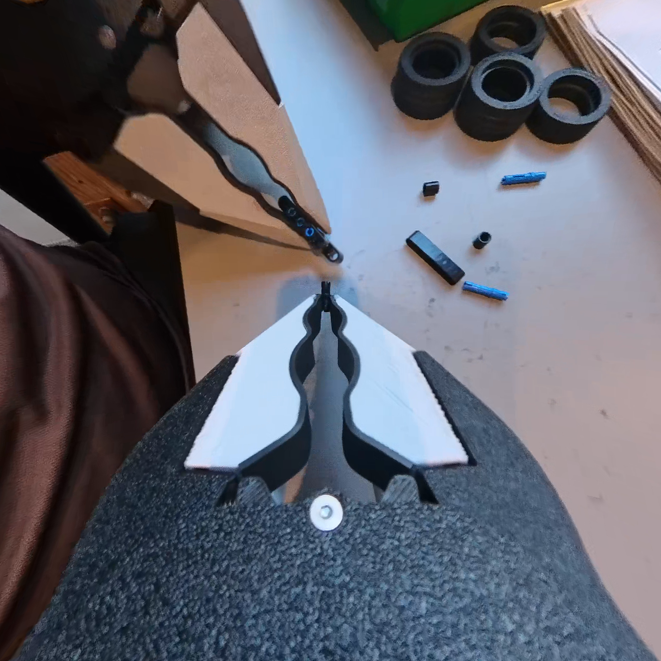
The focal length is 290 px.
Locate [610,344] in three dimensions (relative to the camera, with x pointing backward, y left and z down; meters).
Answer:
(-0.159, -0.152, 0.007)

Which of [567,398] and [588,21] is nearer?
[567,398]

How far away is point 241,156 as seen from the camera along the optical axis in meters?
0.196

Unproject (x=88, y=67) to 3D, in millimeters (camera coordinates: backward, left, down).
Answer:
(-106, 91, -98)

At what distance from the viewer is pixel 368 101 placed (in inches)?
7.85

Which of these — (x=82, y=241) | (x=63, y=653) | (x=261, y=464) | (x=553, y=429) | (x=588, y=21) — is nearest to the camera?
(x=63, y=653)

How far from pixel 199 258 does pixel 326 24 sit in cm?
20.3

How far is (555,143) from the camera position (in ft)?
0.604

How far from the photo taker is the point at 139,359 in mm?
218

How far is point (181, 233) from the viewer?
0.611 ft

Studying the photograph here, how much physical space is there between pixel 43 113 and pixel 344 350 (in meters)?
0.153

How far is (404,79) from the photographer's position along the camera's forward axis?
17.8 centimetres

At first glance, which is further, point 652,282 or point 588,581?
point 652,282

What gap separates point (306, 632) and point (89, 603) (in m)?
0.031

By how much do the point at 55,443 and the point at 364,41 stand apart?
0.329 meters

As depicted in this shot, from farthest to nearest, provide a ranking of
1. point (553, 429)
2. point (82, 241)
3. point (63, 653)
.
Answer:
1. point (82, 241)
2. point (553, 429)
3. point (63, 653)

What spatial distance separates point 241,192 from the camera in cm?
14.2

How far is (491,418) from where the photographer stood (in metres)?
0.075

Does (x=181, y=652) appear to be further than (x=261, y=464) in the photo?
No

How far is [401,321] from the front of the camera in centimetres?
16.8

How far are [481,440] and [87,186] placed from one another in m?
0.994

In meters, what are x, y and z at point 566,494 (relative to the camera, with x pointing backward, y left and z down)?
(-0.145, -0.117, 0.082)

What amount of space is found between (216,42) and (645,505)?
282 mm
